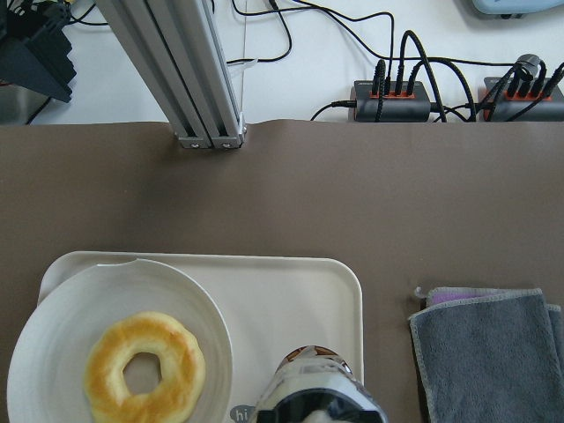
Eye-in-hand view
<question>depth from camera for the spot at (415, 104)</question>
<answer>Depth: 515 mm.</answer>
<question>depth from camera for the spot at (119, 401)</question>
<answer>Depth: 343 mm.</answer>
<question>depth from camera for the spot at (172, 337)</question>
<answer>Depth: 353 mm.</answer>
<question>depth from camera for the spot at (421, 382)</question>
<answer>Depth: 367 mm.</answer>
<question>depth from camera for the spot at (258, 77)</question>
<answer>Depth: 575 mm.</answer>
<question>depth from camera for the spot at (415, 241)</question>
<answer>Depth: 400 mm.</answer>
